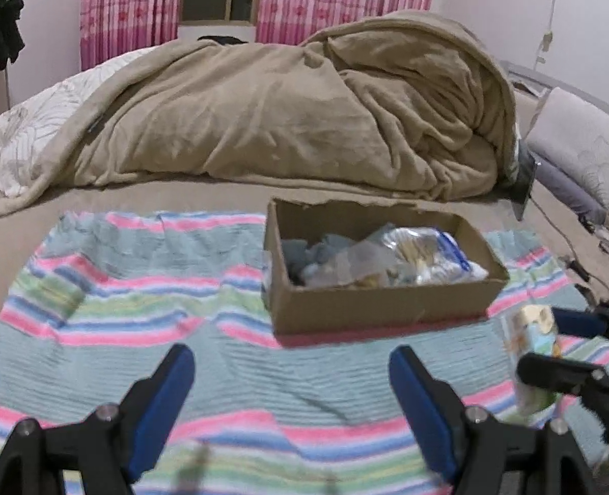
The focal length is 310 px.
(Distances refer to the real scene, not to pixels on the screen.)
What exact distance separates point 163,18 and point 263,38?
0.90 m

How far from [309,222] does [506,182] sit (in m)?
0.74

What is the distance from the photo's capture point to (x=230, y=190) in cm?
50.6

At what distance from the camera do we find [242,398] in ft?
0.65

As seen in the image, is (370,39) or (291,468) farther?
(370,39)

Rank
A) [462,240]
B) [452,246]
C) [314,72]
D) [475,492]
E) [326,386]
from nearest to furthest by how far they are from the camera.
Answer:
[475,492] < [326,386] < [452,246] < [462,240] < [314,72]

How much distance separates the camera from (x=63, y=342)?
0.703 feet

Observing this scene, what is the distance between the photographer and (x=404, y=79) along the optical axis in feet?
1.78

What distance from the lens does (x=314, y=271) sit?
0.29 m

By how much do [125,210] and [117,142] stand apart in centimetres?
13.4

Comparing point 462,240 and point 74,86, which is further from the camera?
point 74,86

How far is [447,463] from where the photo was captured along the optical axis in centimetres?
6.0

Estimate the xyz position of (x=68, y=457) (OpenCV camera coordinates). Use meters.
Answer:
(-0.061, 0.054, 0.049)

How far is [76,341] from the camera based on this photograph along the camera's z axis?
0.22m

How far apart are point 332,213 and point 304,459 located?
0.810 feet

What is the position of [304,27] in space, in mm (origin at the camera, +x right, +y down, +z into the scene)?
(24, -1954, 2271)

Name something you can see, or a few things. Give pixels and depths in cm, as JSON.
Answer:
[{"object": "cardboard box", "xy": [373, 300], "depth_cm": 25.8}, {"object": "striped towel", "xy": [138, 358], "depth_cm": 23.1}, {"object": "bunched tan blanket", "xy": [292, 109], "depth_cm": 50.0}]

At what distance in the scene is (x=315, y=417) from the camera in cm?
21.8
